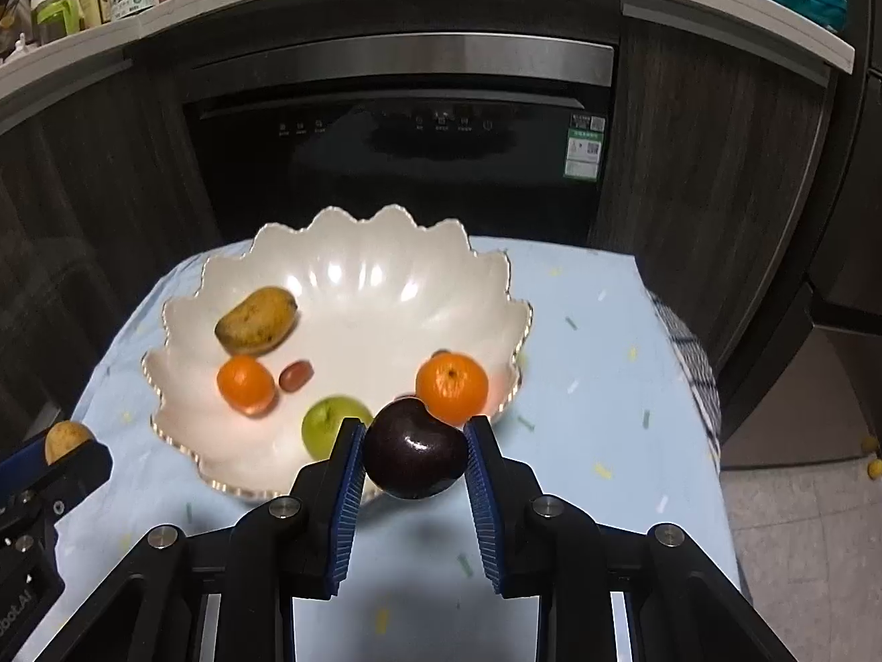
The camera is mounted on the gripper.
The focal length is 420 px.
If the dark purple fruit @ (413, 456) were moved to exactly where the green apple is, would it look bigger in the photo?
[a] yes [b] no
b
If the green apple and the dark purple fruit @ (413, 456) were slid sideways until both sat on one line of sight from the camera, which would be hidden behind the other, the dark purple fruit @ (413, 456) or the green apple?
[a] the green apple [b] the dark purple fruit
a
